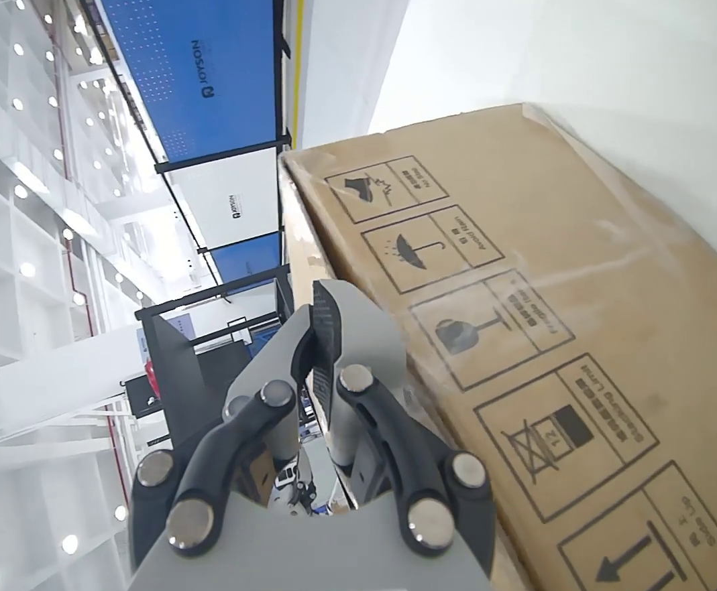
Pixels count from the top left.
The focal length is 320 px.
- Can you tell how far the surface at [365, 12] is from the camera? In meters, please. Answer in JSON.
- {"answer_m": 1.30}
- Can you tell how far the surface at [143, 66] is from the camera? In meters, please. Answer in JSON.
- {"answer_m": 1.77}
- Can you tell how far the surface at [256, 305] is from the camera? In meters, please. Answer in JSON.
- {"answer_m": 4.69}
- Can you tell how far the surface at [205, 101] is from the camera? In meters, please. Answer in JSON.
- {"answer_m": 2.18}
- Can you tell how far the surface at [585, 175] is from the camera? In meters, please. Answer in JSON.
- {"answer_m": 0.17}
